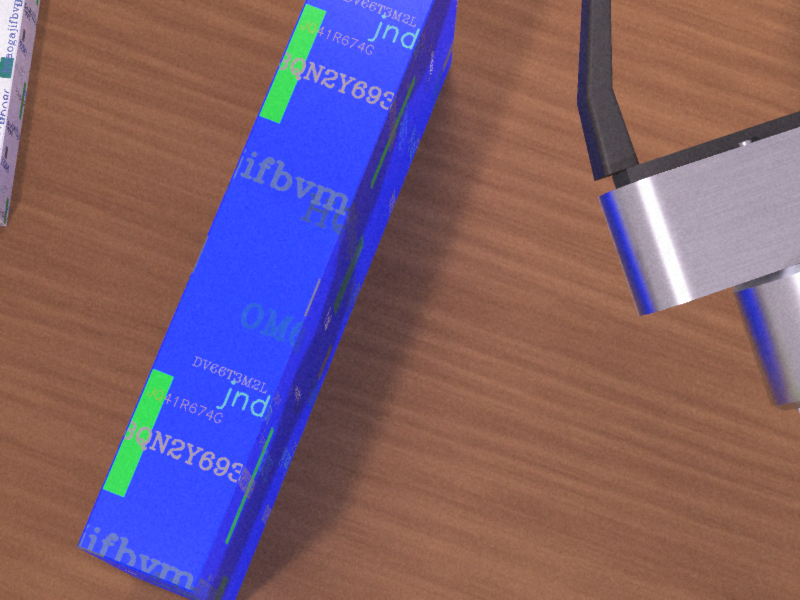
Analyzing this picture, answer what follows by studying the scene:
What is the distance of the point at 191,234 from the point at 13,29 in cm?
13.8

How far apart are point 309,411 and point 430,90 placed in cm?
17.2

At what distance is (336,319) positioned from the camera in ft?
3.335

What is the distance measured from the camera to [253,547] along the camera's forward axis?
1.041 m

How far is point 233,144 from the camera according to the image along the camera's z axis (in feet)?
3.600

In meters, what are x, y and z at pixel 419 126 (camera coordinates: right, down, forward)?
(0.010, -0.088, 1.062)

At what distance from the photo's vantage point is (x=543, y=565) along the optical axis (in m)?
1.056

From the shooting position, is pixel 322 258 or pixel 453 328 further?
pixel 453 328

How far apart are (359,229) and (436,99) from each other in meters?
0.161

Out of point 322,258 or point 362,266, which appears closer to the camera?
point 322,258

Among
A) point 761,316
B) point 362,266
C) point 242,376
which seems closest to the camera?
point 761,316

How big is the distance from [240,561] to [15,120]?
26.1 cm

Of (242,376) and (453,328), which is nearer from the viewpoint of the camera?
(242,376)

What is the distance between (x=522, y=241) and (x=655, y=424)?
11.6 centimetres

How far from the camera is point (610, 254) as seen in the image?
1087 millimetres

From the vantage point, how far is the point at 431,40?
0.958 metres

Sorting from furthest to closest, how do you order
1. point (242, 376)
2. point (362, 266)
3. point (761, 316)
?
1. point (362, 266)
2. point (242, 376)
3. point (761, 316)

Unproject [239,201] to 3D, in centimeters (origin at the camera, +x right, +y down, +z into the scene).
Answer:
(-6.8, -4.2, 88.8)

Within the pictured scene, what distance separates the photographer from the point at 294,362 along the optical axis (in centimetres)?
90.3

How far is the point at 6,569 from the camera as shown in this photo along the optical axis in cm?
105.4

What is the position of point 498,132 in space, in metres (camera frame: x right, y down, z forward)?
(0.052, -0.088, 1.099)

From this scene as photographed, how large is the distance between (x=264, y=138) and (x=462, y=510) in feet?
0.848

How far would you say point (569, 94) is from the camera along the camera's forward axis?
1103mm
